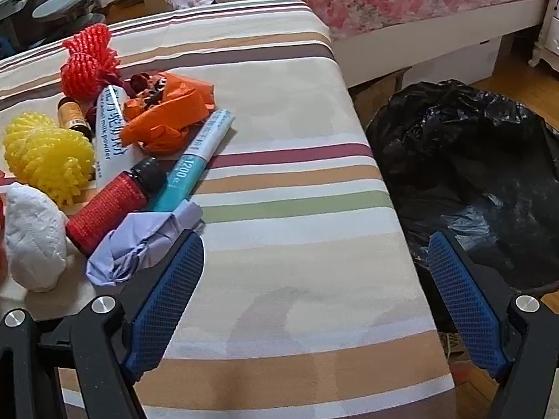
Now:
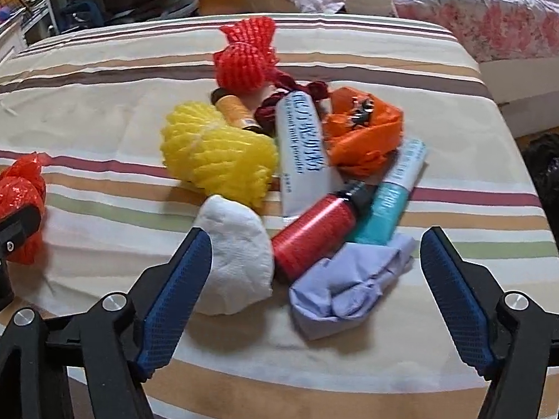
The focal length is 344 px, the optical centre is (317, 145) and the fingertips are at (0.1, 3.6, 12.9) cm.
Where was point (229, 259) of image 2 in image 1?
[23, 234]
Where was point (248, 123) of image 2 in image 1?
[75, 123]
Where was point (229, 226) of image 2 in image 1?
[19, 205]
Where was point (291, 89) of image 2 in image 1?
[110, 85]
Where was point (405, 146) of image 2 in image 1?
[211, 117]
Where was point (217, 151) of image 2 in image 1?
[34, 149]
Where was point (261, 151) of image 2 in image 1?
[69, 144]
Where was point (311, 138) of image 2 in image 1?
[117, 125]
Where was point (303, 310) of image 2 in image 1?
[93, 278]
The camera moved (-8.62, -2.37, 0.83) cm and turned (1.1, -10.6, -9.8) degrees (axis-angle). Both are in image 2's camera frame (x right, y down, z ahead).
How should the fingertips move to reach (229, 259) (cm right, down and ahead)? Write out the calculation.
In image 1: (23, 234)
Lens distortion: too large to triangulate
Estimated depth ≈ 13.0 cm
Right of the camera ≈ -3.6 cm
Down from the camera ≈ 4.6 cm
Offset = (right, down, depth) - fingertips = (-3.6, 4.6, 13.0) - (0.1, 3.6, 12.9) = (-3.7, 1.0, 0.1) cm
Would the fingertips close on that exact spot? maybe
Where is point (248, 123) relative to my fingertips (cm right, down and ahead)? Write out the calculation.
In image 1: (75, 123)
Lens distortion: too large to triangulate
Estimated depth ≈ 22.6 cm
Right of the camera = (x - centre x) * depth / focal length = (248 - 317) * 22.6 / 344 = -4.5 cm
Down from the camera = (y - centre y) * depth / focal length = (123 - 145) * 22.6 / 344 = -1.4 cm
Offset = (right, down, depth) - fingertips = (-4.5, -1.4, 22.6) - (0.1, 3.6, 12.9) = (-4.6, -5.0, 9.7) cm
Would the fingertips close on that exact spot? no
